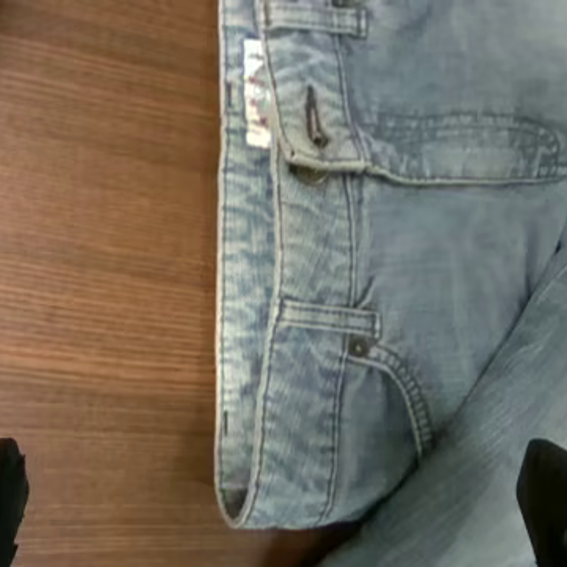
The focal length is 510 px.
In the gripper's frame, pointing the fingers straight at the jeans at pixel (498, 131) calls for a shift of 116 millimeters to the right and 27 millimeters up.
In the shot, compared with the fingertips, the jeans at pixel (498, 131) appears higher.
